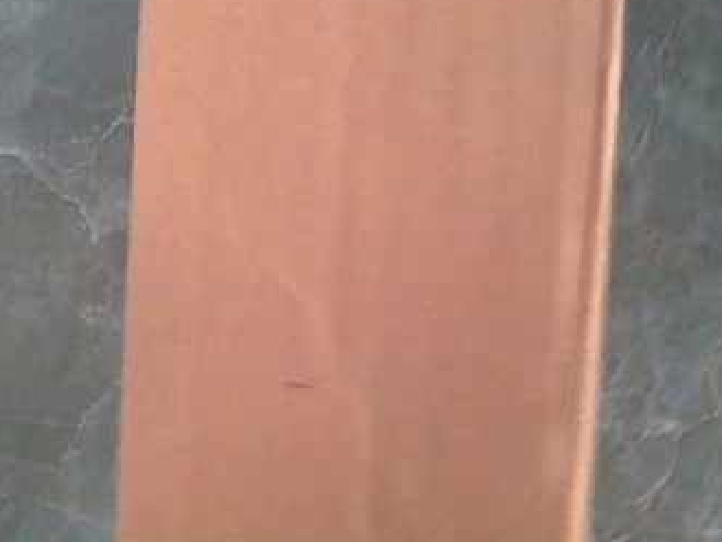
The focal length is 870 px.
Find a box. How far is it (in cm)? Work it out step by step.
Location: (380, 34)
Opposite edges: (128, 346), (597, 371)
Apparent span = √((597 − 128)² + (371 − 346)²) = 470 px
Real span ≈ 4.2 cm
Depth = focal length × real span ÷ apparent span = 870 × 4.2 ÷ 470 = 7.8 cm
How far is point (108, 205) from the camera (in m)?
0.187
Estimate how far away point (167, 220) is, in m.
0.079
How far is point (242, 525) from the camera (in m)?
0.077
